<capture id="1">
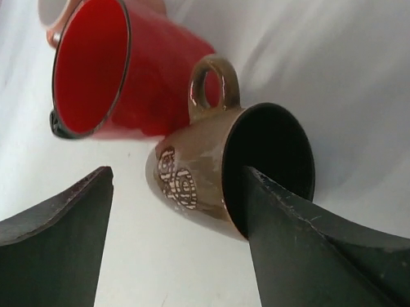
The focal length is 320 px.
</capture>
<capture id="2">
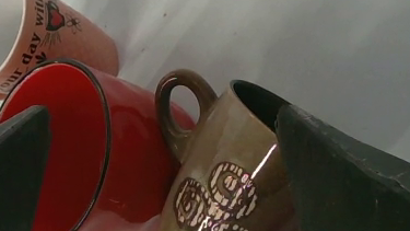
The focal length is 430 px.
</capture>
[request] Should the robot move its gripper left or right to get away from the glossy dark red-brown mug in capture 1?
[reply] Right.
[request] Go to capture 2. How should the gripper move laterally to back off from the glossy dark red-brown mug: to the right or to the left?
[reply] Right.
